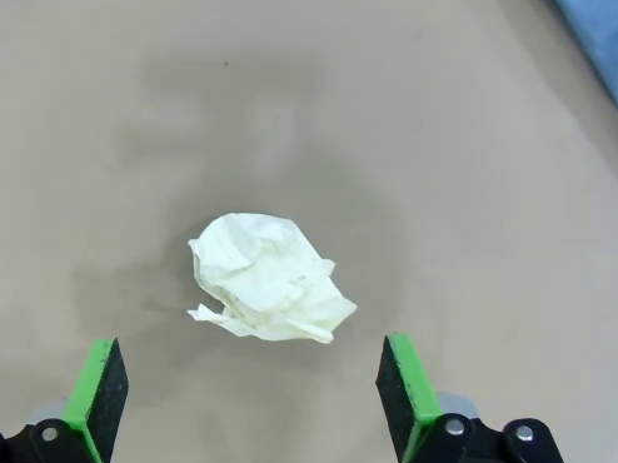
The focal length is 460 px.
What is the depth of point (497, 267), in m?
0.216
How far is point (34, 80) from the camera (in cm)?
18.8
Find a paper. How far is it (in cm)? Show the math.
Location: (255, 262)
Edge pixels: (195, 272), (331, 281)
Apparent size = sqrt((331 - 195)**2 + (281 - 272)**2) = 136 px
Physical size ~ 5.8 cm
Depth = focal length * physical size / apparent size = 460 * 5.8 / 136 = 19.6 cm
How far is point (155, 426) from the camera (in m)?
0.214
